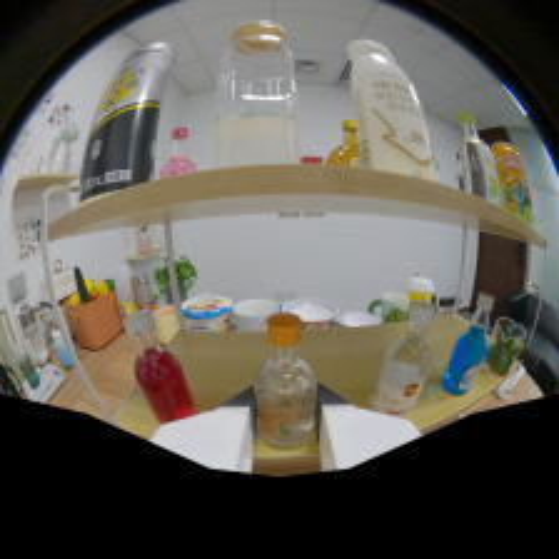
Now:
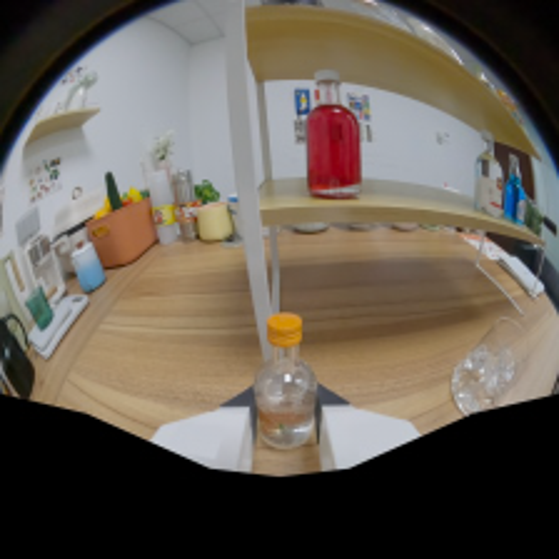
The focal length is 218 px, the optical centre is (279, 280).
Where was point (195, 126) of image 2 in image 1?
hidden
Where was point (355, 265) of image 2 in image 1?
hidden
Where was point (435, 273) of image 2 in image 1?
hidden
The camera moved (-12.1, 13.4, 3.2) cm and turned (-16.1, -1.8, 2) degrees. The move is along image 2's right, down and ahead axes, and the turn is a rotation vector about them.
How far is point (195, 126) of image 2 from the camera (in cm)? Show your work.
Match in image 1: hidden, so can't triangulate
Estimated depth ≈ 146.3 cm
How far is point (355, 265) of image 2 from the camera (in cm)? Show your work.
Match in image 1: hidden, so can't triangulate
Estimated depth ≈ 38.4 cm
